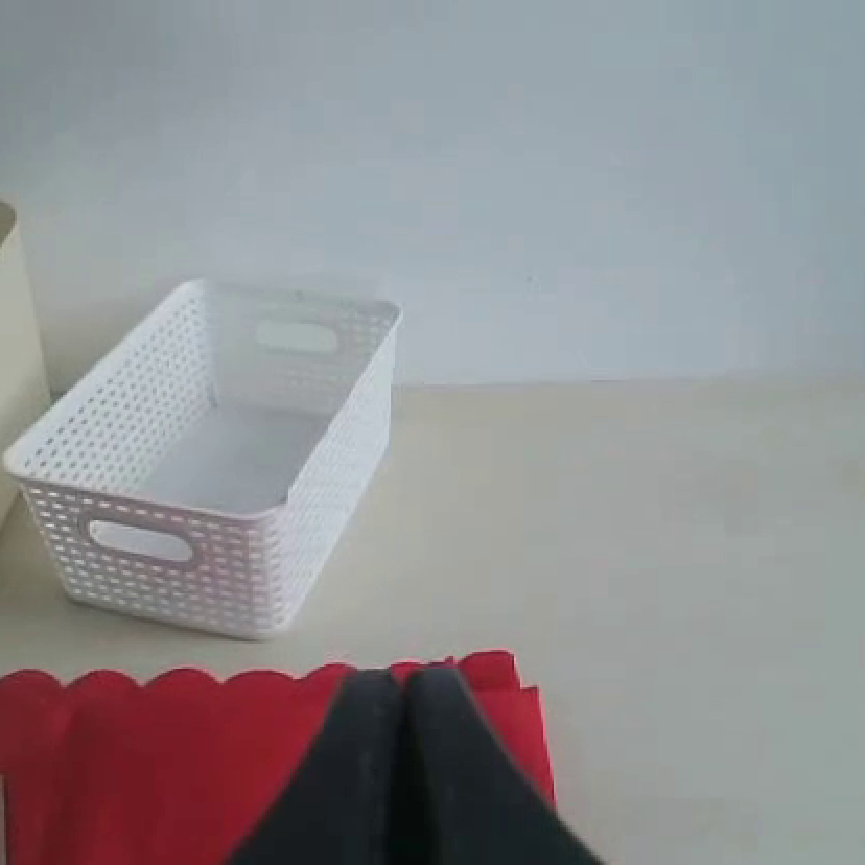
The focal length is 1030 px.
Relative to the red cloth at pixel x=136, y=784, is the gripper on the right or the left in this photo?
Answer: Right
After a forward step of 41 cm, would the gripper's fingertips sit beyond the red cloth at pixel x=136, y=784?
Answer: Yes
